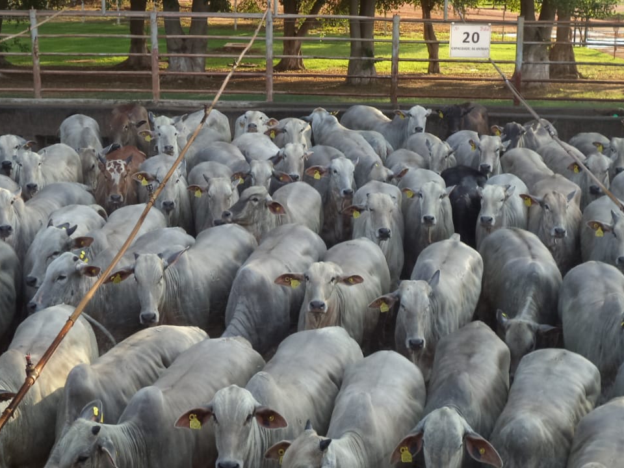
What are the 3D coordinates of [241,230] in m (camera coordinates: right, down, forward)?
(-0.66, -0.03, 9.07)

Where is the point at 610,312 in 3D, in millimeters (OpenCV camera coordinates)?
(2241, 593, 7144)

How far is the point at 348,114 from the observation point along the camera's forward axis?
14085 millimetres

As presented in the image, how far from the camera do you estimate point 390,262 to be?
929cm

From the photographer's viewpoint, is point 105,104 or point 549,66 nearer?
point 105,104

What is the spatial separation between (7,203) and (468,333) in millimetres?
4726

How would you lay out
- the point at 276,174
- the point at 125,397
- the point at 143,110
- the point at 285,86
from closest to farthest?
the point at 125,397, the point at 276,174, the point at 143,110, the point at 285,86

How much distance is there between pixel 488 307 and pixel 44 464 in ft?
13.3

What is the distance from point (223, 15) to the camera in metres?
14.6

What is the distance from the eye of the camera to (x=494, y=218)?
9374mm

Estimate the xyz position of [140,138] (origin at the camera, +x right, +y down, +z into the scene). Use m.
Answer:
(-2.34, -1.31, 13.15)

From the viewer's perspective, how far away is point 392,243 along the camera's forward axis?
9.32 metres

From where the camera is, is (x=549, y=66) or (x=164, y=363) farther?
(x=549, y=66)

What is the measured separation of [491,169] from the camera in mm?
11172

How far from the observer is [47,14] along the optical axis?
13231 millimetres

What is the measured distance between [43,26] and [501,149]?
91.6 ft

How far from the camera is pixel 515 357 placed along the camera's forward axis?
710 centimetres

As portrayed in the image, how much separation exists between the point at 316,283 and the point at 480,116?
22.9ft

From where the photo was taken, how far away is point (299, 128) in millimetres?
12382

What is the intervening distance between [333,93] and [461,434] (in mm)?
13390

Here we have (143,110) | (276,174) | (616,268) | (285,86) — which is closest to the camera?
(616,268)

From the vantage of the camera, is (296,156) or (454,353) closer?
(454,353)

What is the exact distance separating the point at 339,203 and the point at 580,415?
476 centimetres
